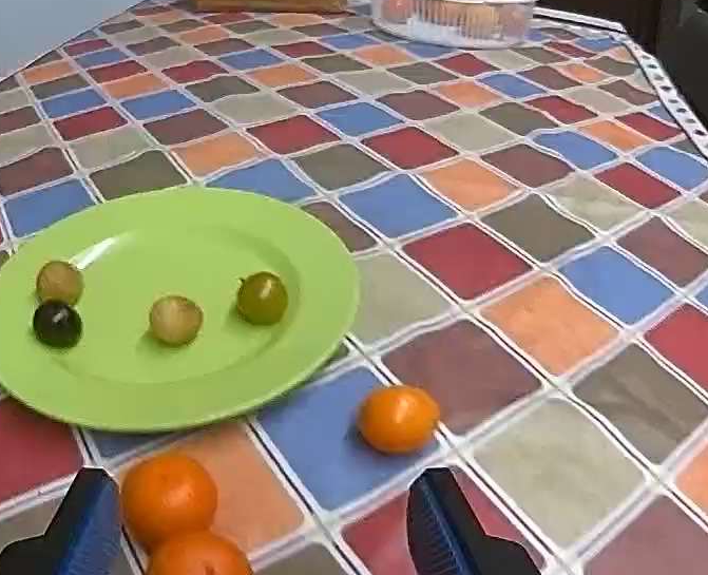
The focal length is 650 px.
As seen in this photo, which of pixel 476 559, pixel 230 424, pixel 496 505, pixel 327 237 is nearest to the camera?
pixel 476 559

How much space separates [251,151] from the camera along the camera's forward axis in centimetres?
54.5

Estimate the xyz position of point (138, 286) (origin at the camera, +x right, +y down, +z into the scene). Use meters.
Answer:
(-0.130, -0.001, 0.381)

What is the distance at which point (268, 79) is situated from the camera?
0.697 meters

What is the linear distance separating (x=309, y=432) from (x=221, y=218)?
18.2 cm

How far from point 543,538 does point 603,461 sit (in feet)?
0.191

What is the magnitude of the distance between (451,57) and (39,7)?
120.0 centimetres

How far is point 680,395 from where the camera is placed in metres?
0.335

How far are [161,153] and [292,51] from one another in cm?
32.6

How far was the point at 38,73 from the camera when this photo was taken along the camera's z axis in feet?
2.440

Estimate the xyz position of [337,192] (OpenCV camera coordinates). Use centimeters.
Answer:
(-1.2, -7.2, 49.2)

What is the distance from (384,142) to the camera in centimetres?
56.9

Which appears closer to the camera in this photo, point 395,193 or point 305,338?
point 305,338

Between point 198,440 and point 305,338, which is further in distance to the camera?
point 305,338

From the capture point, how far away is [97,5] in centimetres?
169.8

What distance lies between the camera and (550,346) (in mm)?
364

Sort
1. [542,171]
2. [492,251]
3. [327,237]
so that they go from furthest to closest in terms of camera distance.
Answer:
[542,171] > [492,251] > [327,237]

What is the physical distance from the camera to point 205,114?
615 millimetres

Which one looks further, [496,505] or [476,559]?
[496,505]

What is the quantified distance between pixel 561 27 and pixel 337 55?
0.459 m

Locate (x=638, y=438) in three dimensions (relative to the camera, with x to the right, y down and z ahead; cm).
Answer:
(15.0, 7.6, 30.9)

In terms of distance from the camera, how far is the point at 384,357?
350 mm

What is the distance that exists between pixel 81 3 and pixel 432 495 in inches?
74.36
